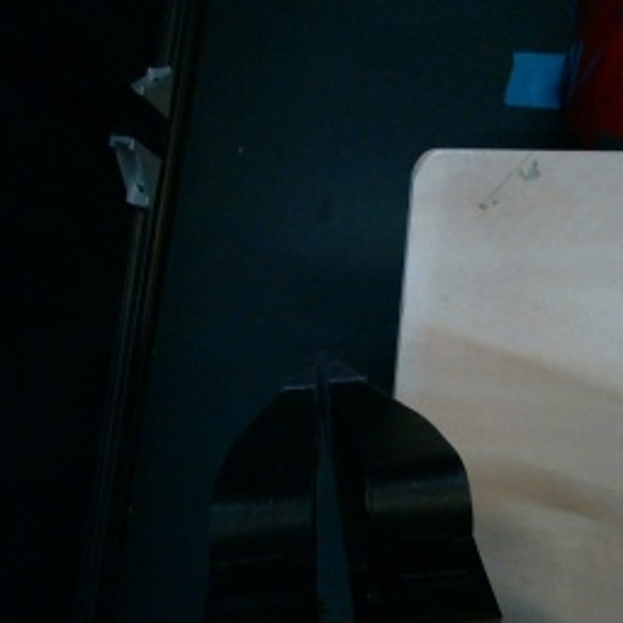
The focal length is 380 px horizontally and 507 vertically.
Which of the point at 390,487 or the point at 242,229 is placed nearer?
the point at 390,487

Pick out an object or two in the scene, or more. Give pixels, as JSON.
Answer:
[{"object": "wooden box", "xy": [524, 341]}]

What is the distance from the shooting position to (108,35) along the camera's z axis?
27.8 cm

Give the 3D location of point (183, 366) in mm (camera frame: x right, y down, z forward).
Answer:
(-107, 34, 319)

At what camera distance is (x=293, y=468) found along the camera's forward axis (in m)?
0.077

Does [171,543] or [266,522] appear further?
[171,543]

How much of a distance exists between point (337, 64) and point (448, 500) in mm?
291

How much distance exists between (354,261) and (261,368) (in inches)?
3.79

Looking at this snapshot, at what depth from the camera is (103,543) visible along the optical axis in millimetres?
314

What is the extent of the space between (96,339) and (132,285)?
1.69 inches

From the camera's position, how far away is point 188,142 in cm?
33.0

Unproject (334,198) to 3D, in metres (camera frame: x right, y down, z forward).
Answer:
(0.018, -0.067, 0.298)

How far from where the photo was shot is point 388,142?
0.955 feet

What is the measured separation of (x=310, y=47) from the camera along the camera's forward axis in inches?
12.19

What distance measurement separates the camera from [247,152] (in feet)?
1.044

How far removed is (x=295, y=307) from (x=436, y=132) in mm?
146

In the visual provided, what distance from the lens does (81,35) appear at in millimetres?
260
